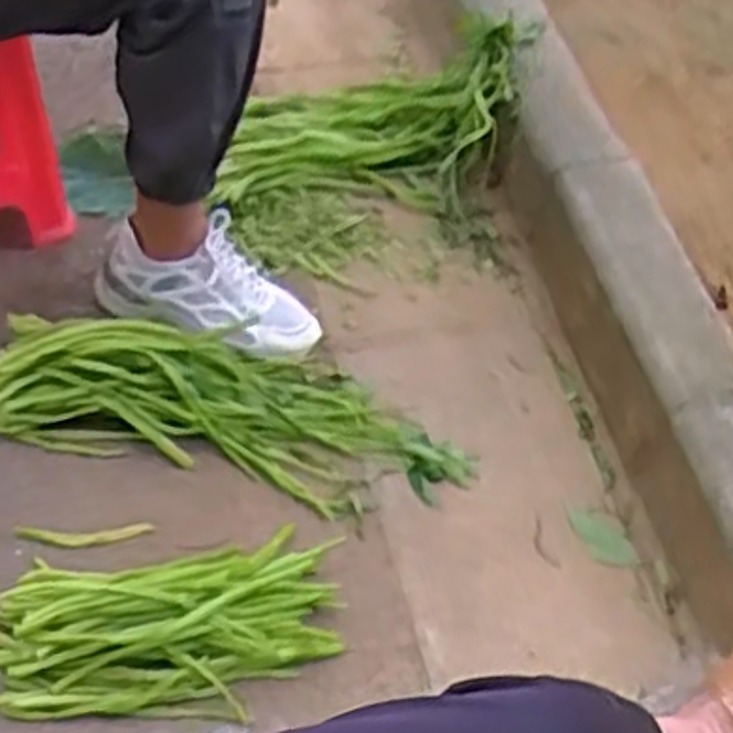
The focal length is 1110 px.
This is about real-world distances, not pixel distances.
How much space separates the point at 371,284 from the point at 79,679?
53.0cm

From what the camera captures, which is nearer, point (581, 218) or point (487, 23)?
point (581, 218)

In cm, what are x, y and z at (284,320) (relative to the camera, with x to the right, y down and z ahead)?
(-7.9, -4.1, 106.6)

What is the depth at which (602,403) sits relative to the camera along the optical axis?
107.7 centimetres

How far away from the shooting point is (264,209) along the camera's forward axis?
1175 millimetres

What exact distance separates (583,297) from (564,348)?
0.060m

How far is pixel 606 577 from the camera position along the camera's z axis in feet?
3.336

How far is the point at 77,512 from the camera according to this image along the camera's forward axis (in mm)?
946

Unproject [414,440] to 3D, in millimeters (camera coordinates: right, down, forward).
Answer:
(43, 72, 1055)

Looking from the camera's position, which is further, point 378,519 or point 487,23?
point 487,23

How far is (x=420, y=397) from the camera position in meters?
1.101

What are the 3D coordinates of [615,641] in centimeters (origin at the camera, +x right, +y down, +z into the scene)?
(21.6, 24.2, 97.7)

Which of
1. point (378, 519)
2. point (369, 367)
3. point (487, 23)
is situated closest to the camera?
point (378, 519)

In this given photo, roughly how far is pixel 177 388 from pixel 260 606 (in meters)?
0.224

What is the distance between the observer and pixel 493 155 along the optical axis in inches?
48.71

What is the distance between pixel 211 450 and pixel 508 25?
55.3 cm

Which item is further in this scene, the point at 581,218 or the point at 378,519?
the point at 581,218

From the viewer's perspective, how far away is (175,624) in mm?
835

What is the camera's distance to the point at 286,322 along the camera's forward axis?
3.495 ft

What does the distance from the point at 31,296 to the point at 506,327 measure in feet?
1.553

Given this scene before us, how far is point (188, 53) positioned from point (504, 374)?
453mm

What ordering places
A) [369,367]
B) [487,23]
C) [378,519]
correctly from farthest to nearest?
1. [487,23]
2. [369,367]
3. [378,519]

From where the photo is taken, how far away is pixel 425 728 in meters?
0.488
